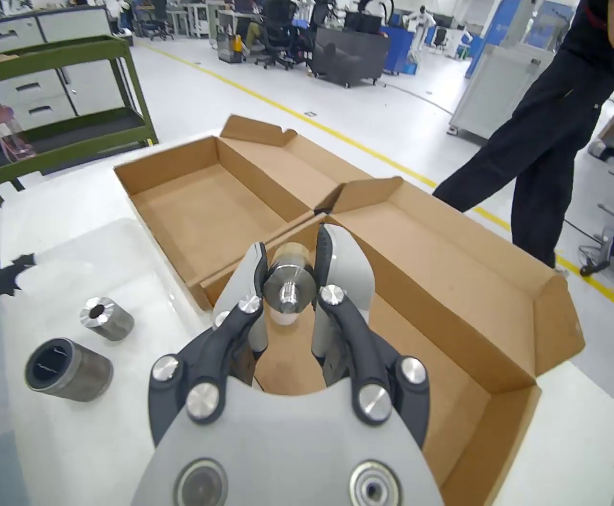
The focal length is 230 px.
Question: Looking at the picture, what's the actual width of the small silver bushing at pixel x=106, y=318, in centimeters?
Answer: 3.9 centimeters or so.

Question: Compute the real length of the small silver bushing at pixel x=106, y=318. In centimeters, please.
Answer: It's about 6.2 centimeters long.

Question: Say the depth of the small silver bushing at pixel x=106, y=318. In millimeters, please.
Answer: 253 millimeters or so.

